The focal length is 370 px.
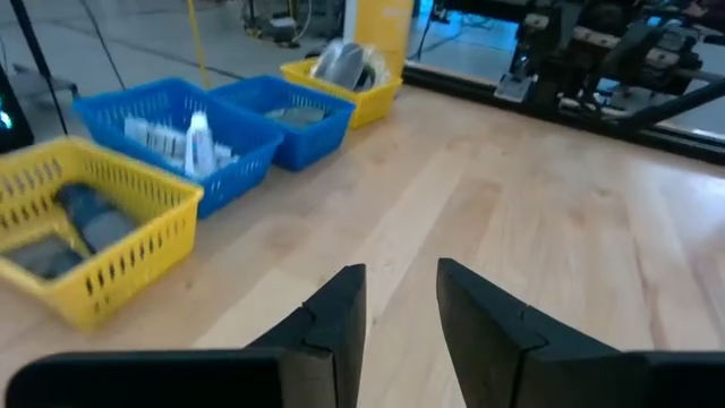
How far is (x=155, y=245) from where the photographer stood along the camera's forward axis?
9.81 inches

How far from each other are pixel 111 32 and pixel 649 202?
477.3cm

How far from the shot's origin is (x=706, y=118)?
0.606 m

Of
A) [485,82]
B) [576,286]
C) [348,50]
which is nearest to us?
[576,286]

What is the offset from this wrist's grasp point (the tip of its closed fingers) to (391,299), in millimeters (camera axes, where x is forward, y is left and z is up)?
(169, -9, -51)

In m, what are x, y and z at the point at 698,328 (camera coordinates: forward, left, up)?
(0.285, -0.261, -0.094)

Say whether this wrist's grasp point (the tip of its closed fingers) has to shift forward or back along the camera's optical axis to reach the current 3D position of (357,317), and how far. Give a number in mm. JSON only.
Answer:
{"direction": "back", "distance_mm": 29}

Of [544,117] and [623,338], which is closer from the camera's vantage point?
[623,338]

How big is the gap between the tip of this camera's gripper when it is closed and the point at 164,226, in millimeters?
201

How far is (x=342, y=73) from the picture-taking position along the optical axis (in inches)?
20.83

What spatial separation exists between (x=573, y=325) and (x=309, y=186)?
0.272 m

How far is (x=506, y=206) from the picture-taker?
0.400m

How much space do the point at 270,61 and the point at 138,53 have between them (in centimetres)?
119.6

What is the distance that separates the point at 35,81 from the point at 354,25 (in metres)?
2.771

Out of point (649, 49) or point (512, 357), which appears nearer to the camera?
point (512, 357)

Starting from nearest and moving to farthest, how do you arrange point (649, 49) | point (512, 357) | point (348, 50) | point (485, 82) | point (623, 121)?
point (512, 357)
point (649, 49)
point (348, 50)
point (623, 121)
point (485, 82)

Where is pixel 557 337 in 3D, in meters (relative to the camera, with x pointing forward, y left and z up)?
(0.062, -0.033, -0.022)

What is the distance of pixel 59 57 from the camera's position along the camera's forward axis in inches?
118.94

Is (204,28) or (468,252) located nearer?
(468,252)

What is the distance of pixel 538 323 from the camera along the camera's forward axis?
0.067 meters

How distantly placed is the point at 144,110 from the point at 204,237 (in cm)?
16.7

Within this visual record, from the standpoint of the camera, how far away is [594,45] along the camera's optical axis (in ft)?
1.477

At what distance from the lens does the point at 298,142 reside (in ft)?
1.251

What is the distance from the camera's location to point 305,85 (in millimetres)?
522

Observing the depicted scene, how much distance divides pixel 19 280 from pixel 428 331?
23.9 cm

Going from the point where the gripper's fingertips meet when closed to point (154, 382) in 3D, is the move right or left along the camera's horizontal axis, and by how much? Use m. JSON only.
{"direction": "left", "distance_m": 0.031}

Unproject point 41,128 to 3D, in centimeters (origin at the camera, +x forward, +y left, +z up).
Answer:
(207.5, 185.6, 45.4)
